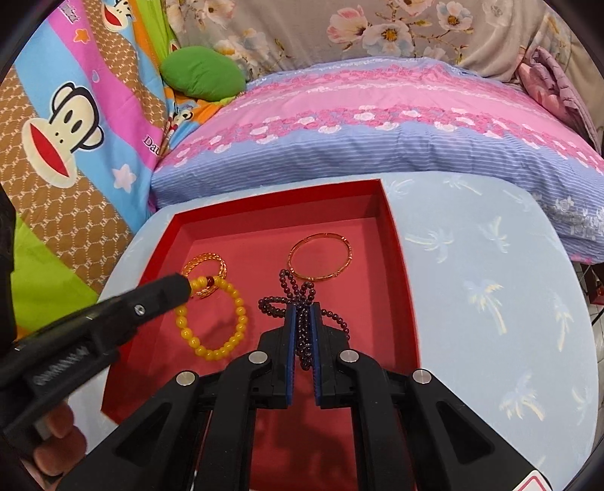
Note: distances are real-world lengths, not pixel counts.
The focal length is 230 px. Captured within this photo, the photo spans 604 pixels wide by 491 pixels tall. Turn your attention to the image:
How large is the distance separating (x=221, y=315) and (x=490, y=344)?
0.237 m

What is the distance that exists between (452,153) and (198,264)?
371 millimetres

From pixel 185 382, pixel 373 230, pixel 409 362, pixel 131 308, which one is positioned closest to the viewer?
pixel 185 382

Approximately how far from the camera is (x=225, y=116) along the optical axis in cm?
54.3

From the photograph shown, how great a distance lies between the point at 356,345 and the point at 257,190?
256 mm

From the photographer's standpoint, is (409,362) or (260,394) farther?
(409,362)

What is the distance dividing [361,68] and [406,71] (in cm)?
17.2

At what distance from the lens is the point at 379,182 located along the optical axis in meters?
0.202

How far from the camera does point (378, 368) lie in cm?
7.0

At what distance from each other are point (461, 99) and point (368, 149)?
14.50 inches

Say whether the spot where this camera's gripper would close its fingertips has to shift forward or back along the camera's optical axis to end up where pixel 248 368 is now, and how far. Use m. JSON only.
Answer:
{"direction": "back", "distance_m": 0.057}

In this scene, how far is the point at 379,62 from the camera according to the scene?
660mm

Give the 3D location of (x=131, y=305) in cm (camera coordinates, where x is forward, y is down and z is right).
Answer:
(8.7, 2.4, -8.1)

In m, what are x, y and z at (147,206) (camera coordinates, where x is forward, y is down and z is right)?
(0.414, -0.103, -0.332)

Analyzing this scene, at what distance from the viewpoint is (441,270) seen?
0.180 metres

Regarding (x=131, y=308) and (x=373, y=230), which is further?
(x=373, y=230)

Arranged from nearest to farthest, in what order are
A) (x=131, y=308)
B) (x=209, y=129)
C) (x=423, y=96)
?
(x=131, y=308)
(x=423, y=96)
(x=209, y=129)

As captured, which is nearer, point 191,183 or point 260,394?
point 260,394

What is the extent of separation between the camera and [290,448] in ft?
0.399

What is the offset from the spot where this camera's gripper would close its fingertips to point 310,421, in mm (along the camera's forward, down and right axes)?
(4, 80, 4)

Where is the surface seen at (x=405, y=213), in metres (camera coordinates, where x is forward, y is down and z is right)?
(0.232, -0.044, 0.109)

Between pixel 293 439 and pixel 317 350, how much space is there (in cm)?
10.3

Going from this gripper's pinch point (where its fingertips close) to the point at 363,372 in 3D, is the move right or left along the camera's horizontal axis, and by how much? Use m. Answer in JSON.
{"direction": "right", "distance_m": 0.019}

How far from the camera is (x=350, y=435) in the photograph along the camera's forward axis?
4.74 inches

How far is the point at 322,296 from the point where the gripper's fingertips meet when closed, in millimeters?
69

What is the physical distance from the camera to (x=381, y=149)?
0.295 metres

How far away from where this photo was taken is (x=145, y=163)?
0.399 m
